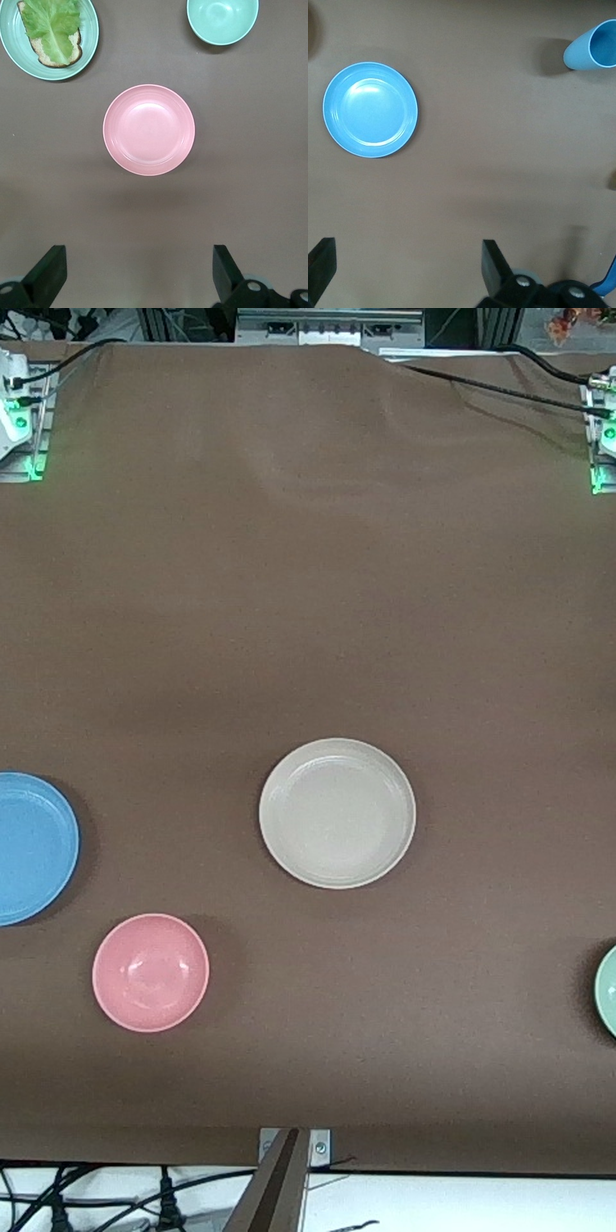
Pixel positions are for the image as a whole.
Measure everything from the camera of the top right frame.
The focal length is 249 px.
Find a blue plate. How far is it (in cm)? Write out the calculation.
Location: (370, 108)
Endpoints: (335, 75), (404, 144)
Span in pixels = sqrt((404 - 335)^2 + (144 - 75)^2) = 98 px
Actual span: about 20.1 cm
Depth = focal length * actual span / span in pixels = 249 * 20.1 / 98 = 51.1 cm
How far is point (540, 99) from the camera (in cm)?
53.9
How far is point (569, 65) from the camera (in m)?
0.517
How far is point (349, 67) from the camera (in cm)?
50.8
